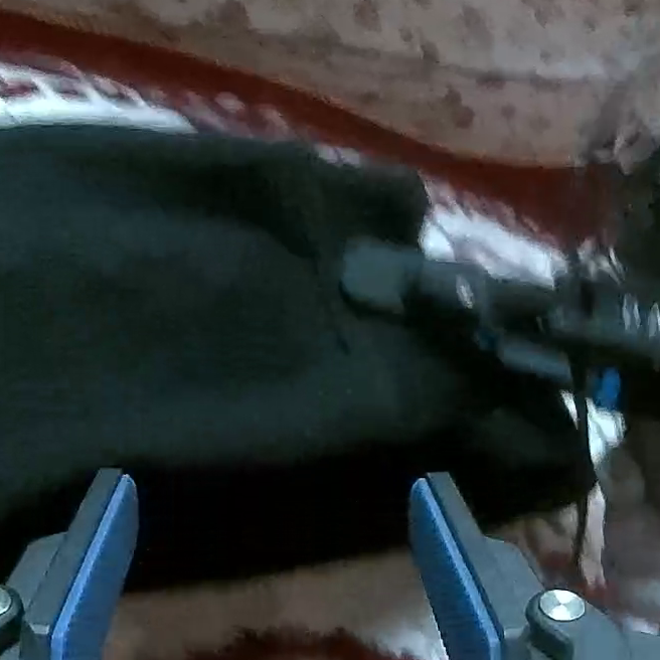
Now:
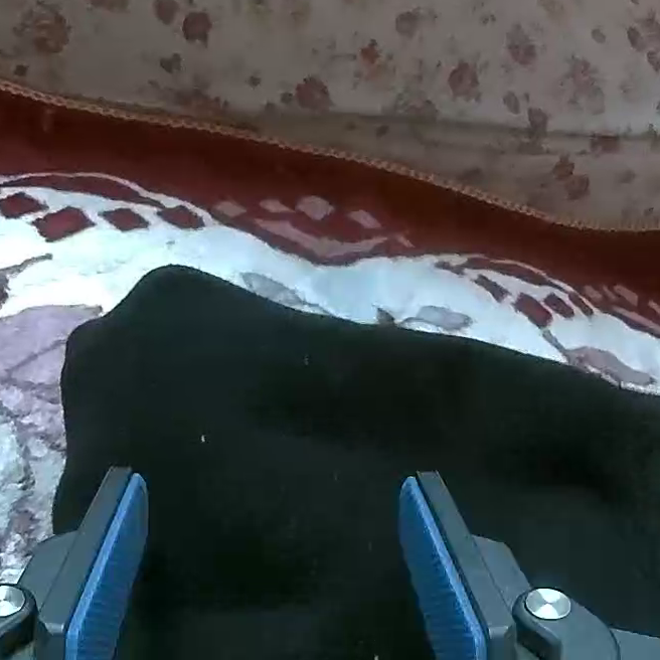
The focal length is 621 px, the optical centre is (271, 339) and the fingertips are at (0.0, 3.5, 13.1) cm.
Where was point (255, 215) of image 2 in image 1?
[180, 103]
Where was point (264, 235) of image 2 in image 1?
[188, 118]
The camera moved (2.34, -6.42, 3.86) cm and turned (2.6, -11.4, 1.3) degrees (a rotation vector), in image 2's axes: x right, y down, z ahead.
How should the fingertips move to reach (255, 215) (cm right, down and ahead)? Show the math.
Same point in image 1: (180, 103)
Lens distortion: too large to triangulate
Estimated depth ≈ 34.9 cm
Right of the camera = (x - centre x) · depth / focal length = (255 - 271) · 34.9 / 621 = -0.9 cm
Down from the camera = (y - centre y) · depth / focal length = (215 - 339) · 34.9 / 621 = -7.0 cm
Offset = (right, down, depth) - fingertips = (-0.9, -7.0, 34.9) - (0.0, 3.5, 13.1) = (-0.9, -10.5, 21.8) cm
Between the fingers? no
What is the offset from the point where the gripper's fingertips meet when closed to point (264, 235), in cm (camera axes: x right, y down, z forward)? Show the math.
Same point in image 1: (188, 118)
Lens distortion: too large to triangulate
Estimated depth ≈ 33.5 cm
Right of the camera = (x - centre x) · depth / focal length = (264 - 271) · 33.5 / 621 = -0.4 cm
Down from the camera = (y - centre y) · depth / focal length = (235 - 339) · 33.5 / 621 = -5.6 cm
Offset = (right, down, depth) - fingertips = (-0.4, -5.6, 33.5) - (0.0, 3.5, 13.1) = (-0.4, -9.1, 20.4) cm
Between the fingers? no
